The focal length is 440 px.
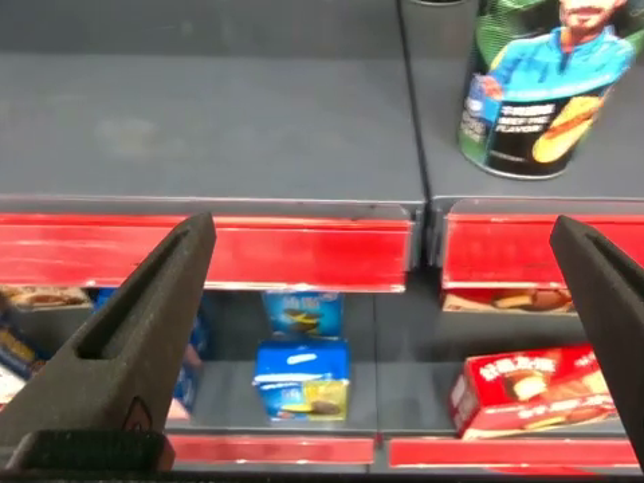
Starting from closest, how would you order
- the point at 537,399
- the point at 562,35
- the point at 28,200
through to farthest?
the point at 562,35 < the point at 28,200 < the point at 537,399

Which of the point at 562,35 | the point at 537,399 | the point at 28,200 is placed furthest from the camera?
the point at 537,399

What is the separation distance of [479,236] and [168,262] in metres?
0.159

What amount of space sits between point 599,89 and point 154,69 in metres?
0.263

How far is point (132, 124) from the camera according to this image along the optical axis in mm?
265

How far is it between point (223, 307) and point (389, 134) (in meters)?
0.440

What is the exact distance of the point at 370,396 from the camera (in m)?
0.547

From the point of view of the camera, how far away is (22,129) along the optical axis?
0.880 ft

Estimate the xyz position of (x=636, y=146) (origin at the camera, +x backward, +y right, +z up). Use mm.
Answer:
(-224, 171, 51)

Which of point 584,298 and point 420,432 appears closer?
point 584,298

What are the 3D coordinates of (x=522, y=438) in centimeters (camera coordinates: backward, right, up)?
(-50.3, 23.9, -23.4)

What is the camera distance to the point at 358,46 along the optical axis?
30.1 cm

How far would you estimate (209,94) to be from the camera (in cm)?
27.8

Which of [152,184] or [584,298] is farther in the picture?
[152,184]

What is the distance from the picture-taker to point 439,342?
1.892ft

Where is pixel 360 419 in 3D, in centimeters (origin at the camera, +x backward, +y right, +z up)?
(-53.2, 4.7, -21.7)

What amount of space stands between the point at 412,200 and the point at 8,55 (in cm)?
29.8

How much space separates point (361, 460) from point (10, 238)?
1.533 feet

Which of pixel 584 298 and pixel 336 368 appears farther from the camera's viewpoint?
pixel 336 368

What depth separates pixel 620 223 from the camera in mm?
205

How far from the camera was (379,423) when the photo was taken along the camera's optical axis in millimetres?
527

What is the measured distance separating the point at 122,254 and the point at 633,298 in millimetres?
220

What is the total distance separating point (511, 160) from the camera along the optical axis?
207 mm
